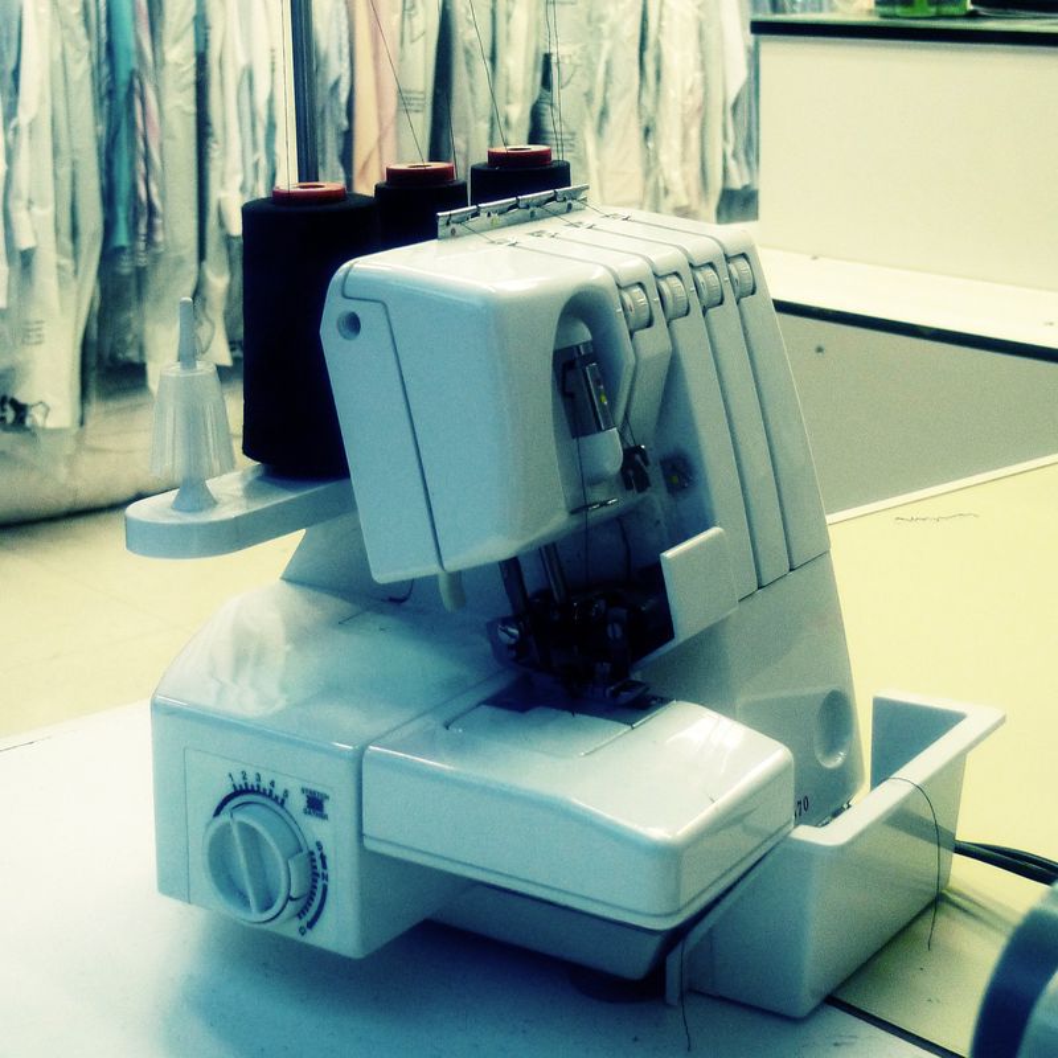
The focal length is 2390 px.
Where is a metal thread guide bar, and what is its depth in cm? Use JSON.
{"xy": [512, 212], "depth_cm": 93.5}
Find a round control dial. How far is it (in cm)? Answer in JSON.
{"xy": [257, 860], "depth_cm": 86.9}
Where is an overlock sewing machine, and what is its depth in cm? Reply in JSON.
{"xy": [550, 631], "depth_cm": 90.3}
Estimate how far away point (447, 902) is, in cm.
88.2
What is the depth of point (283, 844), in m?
0.853
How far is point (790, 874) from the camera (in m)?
0.856
